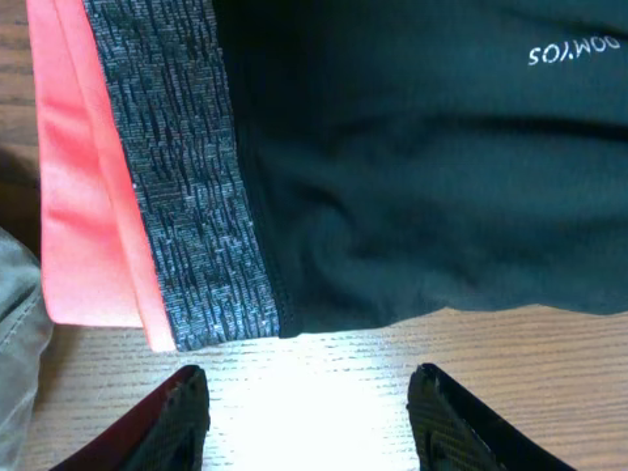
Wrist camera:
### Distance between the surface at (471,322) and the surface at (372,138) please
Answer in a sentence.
distance from the surface at (471,322) to the surface at (372,138) is roughly 10.0 centimeters

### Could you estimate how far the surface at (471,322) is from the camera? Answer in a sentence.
From the lens, the surface at (471,322) is about 20.0 centimeters away.

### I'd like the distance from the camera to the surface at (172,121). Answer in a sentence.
The camera depth at the surface at (172,121) is 13.4 centimeters.

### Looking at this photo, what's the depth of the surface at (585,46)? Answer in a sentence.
The depth of the surface at (585,46) is 16.8 centimeters.

